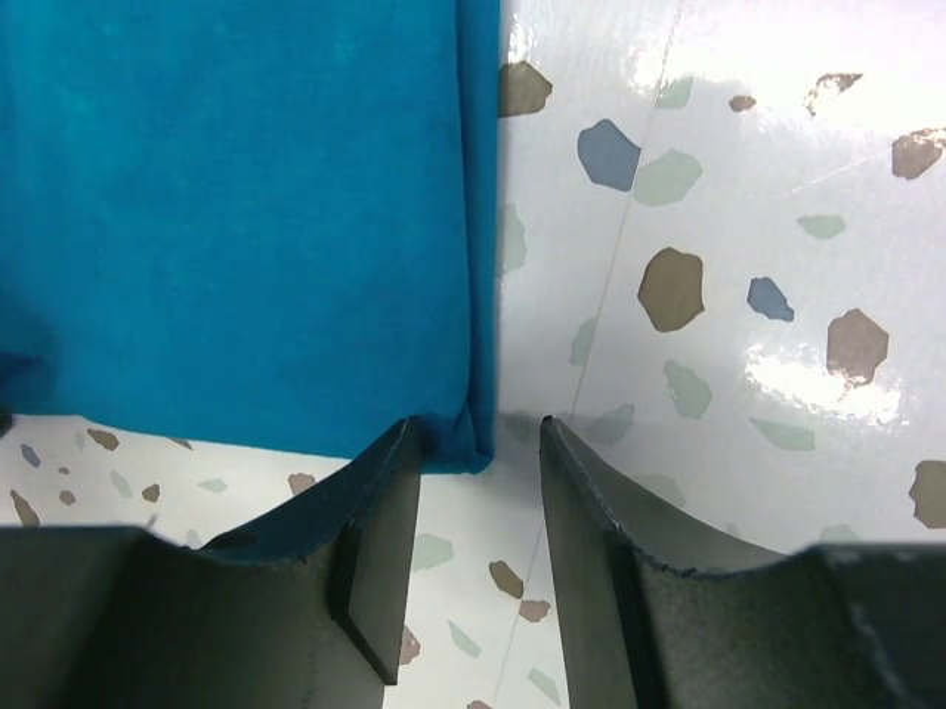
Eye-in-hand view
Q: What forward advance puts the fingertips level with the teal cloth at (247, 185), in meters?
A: The teal cloth at (247, 185) is 0.048 m ahead.
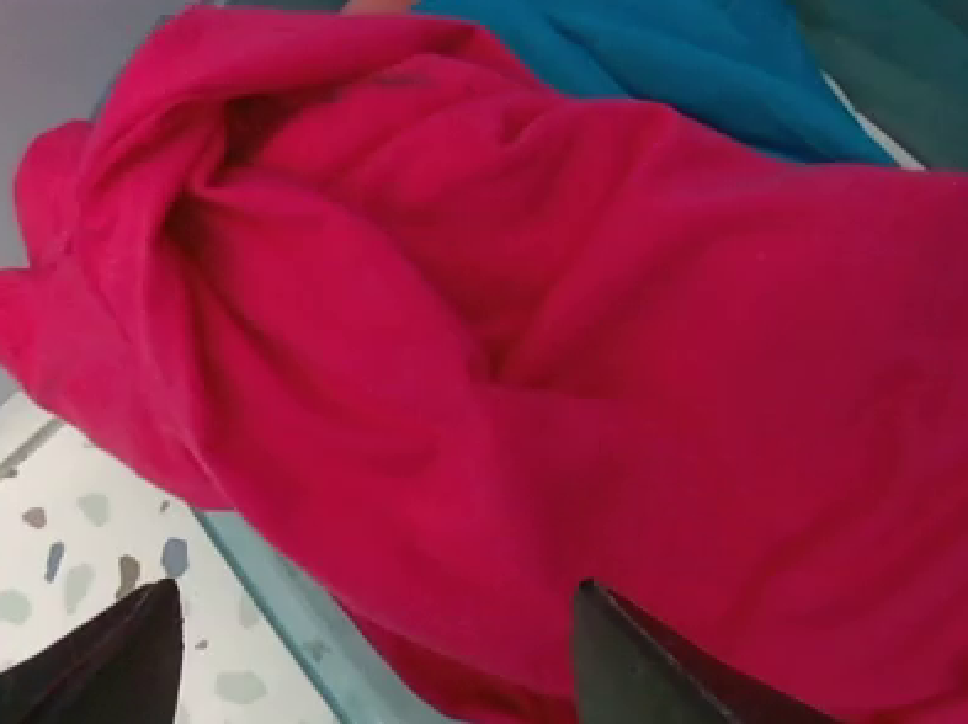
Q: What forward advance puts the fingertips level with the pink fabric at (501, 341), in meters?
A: The pink fabric at (501, 341) is 0.094 m ahead.
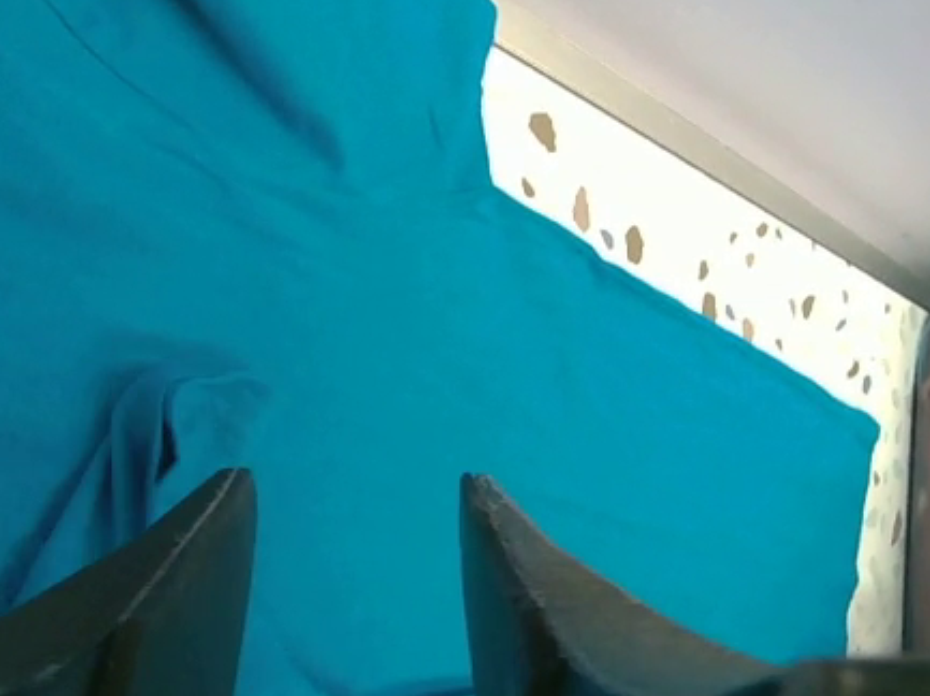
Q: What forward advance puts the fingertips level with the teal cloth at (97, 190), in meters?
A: The teal cloth at (97, 190) is 0.114 m ahead.
